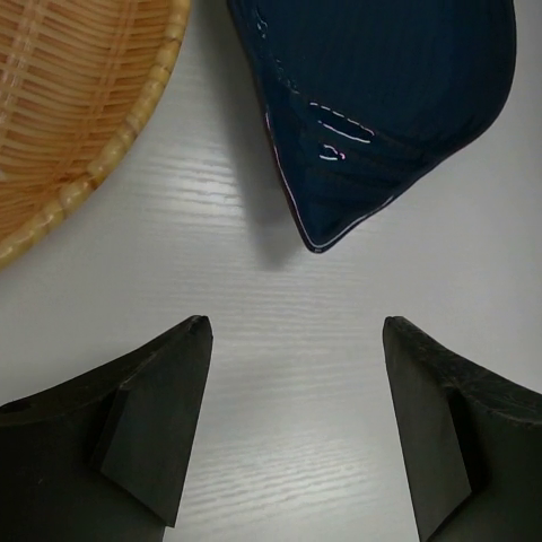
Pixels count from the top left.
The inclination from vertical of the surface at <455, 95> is 75°.
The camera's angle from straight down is 19°.
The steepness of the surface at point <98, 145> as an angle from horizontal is 50°.
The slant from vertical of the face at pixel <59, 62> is 89°.
